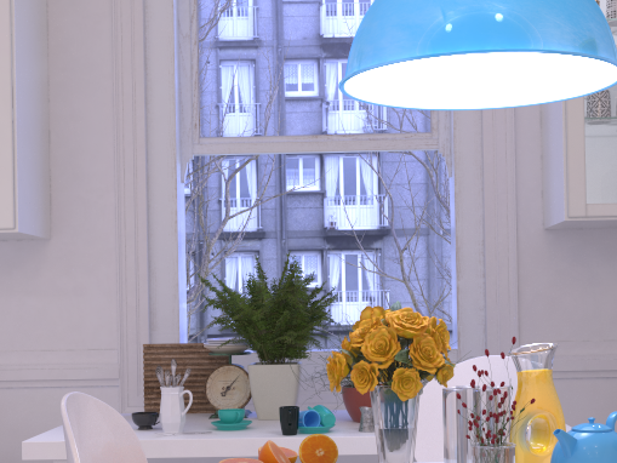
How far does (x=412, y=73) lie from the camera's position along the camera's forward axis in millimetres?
2415

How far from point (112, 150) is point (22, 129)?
0.40 m

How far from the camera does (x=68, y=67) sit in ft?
13.1

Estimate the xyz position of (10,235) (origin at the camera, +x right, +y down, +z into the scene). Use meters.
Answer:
(-1.03, 0.02, 3.74)

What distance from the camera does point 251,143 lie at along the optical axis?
4.09 m

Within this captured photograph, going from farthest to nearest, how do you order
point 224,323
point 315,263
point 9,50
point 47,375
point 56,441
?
point 315,263 > point 47,375 > point 9,50 > point 224,323 > point 56,441

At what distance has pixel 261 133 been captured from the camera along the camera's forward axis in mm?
4105

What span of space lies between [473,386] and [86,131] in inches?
101

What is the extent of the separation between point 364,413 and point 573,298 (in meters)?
1.24

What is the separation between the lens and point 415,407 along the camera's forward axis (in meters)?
1.98

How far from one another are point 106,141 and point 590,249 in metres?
1.81

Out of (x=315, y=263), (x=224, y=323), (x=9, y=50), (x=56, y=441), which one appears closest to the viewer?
(x=56, y=441)

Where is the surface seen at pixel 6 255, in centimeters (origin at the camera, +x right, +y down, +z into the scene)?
(-111, 9, 396)

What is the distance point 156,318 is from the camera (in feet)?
13.0

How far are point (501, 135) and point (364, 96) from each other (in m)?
1.69

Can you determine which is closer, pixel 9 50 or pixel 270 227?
pixel 9 50

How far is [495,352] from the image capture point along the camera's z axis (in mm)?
3868

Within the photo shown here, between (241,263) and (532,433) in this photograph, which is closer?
(532,433)

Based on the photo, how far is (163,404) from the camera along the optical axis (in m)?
3.03

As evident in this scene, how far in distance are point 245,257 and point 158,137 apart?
10.9ft

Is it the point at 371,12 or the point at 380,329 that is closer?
the point at 380,329

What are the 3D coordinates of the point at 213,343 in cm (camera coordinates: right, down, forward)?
(-31, 36, 347)

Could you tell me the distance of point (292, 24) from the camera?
413cm
